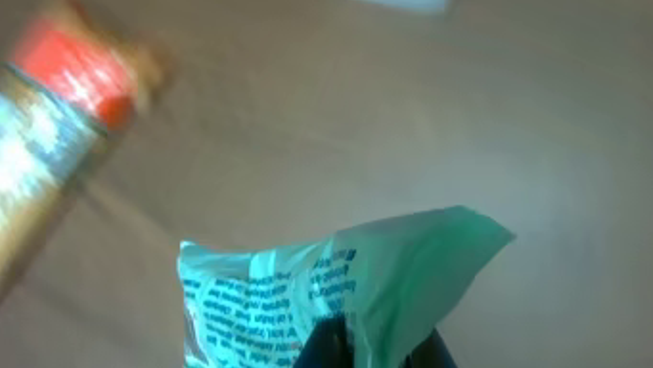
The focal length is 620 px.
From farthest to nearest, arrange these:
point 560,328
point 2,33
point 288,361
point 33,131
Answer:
point 2,33, point 33,131, point 560,328, point 288,361

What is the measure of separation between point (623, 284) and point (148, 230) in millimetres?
314

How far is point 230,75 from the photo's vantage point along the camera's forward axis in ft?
1.467

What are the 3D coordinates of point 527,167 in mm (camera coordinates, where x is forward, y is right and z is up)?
(402, 133, 11)

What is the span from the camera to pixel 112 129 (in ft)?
1.493

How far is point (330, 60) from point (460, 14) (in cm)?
9.8

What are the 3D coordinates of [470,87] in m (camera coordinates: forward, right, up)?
(0.417, 0.099, 0.067)

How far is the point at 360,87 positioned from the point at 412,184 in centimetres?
7.7

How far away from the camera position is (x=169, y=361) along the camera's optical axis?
0.425 metres

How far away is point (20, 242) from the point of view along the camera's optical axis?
0.439m

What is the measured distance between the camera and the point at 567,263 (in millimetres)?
390

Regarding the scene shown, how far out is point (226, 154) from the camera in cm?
43.9

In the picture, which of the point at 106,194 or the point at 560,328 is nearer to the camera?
the point at 560,328

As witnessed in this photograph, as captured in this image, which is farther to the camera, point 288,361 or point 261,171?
point 261,171

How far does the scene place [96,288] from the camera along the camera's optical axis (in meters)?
0.441

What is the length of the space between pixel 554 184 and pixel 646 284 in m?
0.083

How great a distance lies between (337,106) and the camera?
430 millimetres

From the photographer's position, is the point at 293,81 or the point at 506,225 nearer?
the point at 506,225

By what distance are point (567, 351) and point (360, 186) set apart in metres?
0.166

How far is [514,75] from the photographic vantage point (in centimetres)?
41.3

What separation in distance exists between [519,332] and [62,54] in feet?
1.162

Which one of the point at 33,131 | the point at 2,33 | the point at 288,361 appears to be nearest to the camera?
the point at 288,361

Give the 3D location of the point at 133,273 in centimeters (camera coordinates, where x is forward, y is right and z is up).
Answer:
(43.8, -12.9, -5.9)
